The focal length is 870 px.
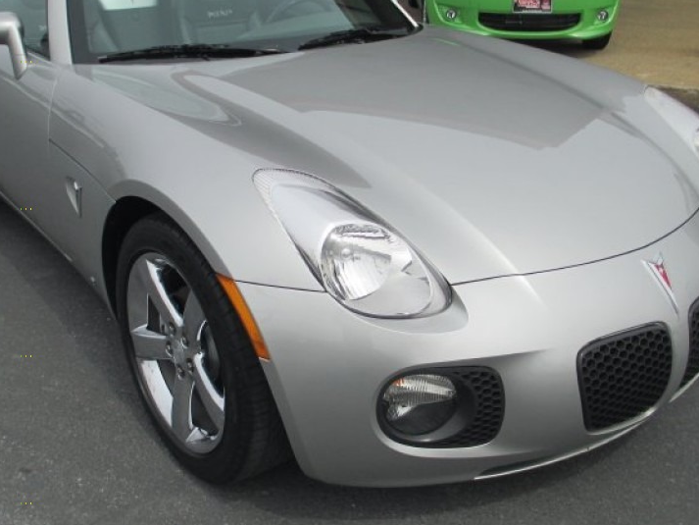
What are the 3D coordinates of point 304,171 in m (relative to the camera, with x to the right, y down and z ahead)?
(-0.12, -0.24, 2.24)

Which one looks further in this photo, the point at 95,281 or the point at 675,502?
the point at 95,281

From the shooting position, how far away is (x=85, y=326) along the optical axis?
325 centimetres

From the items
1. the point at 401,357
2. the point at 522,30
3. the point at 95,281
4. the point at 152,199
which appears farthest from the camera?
the point at 522,30

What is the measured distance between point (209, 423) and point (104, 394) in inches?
23.3

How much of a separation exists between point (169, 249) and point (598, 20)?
6.22 meters

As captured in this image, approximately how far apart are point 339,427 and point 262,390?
21cm

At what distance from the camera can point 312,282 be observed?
1.99 m

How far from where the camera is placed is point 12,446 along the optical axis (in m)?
2.55

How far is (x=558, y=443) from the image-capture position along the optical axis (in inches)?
82.5

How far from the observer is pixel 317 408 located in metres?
2.01

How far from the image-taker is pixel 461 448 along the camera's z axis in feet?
6.75

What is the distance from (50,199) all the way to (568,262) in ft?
5.91

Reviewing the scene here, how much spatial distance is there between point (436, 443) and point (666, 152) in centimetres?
127

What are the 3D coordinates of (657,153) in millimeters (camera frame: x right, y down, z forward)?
(935, -331, 2669)

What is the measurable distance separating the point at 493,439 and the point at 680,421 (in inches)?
36.9

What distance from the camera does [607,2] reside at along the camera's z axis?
7443mm

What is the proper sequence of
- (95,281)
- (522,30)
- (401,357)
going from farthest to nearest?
1. (522,30)
2. (95,281)
3. (401,357)

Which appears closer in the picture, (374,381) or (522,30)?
(374,381)

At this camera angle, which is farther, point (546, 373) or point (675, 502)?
point (675, 502)

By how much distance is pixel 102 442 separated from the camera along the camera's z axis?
2.58m

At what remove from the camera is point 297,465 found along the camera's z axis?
2.45m

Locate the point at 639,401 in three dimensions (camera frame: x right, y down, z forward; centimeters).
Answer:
(70, 34, 215)
